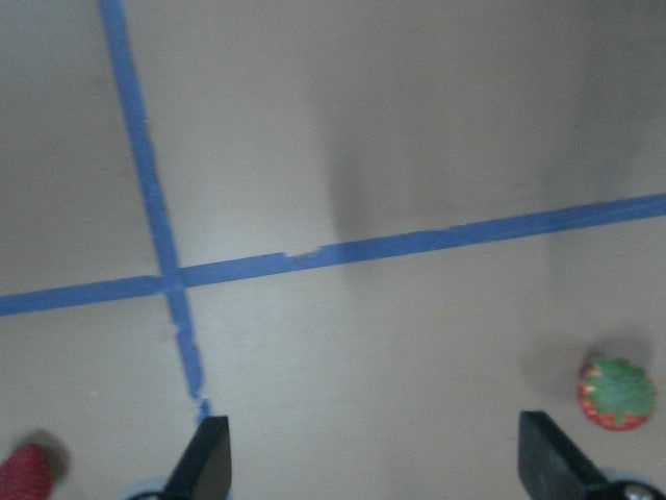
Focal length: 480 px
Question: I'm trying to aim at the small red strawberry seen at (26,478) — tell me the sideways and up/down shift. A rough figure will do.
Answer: 16 centimeters left, then 6 centimeters down

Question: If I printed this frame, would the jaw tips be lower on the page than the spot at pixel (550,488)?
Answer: no

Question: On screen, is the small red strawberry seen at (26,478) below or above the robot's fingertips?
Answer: below

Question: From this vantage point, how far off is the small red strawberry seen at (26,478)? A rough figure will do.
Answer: 23 centimeters

